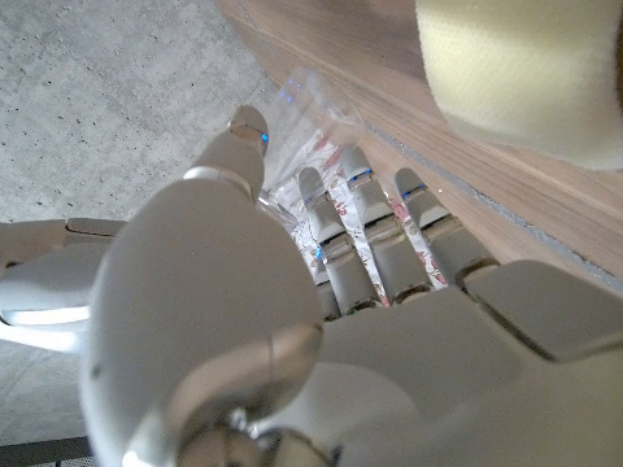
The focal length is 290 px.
The spot at (43, 33) appears at a camera distance of 0.520 m.
The spot at (287, 31) appears at a camera distance of 0.366 m.
The spot at (53, 422) appears at a camera distance of 1.079 m.
The spot at (457, 203) appears at a camera distance of 0.330 m.
